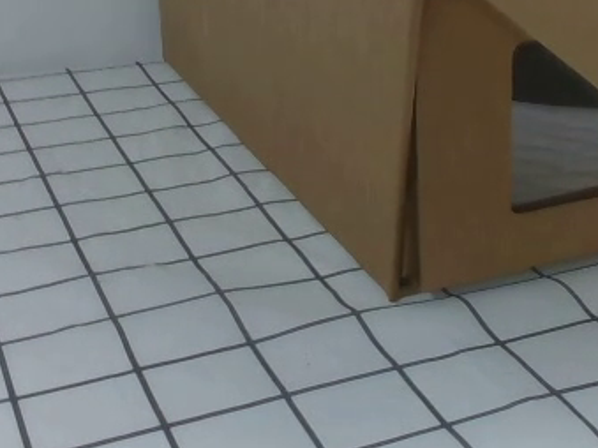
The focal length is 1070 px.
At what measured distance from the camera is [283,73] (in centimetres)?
53.4

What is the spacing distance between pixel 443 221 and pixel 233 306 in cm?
9.8

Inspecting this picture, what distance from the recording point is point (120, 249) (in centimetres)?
50.4

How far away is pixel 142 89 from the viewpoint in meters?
0.692

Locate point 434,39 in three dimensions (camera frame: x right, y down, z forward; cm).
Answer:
(5.2, -7.1, 41.2)

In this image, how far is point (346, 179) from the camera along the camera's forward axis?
49.0cm

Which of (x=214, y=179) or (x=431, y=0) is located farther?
(x=214, y=179)

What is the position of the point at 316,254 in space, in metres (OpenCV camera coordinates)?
(0.008, 0.015, 0.503)

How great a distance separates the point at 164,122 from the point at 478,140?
0.253 m

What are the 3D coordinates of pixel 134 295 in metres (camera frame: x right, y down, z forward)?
(-0.072, 0.031, 0.467)

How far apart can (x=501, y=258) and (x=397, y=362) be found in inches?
3.36

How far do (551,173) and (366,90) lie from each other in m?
0.109

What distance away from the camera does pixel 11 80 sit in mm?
698

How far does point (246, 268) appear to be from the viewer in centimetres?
49.0

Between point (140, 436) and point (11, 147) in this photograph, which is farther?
point (11, 147)

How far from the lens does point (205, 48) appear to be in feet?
2.093

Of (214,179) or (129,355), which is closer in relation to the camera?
(129,355)

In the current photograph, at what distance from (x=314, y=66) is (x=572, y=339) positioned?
170 mm

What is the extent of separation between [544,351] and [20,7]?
1.344 feet

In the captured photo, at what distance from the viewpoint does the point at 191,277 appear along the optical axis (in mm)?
482

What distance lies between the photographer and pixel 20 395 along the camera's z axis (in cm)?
40.2
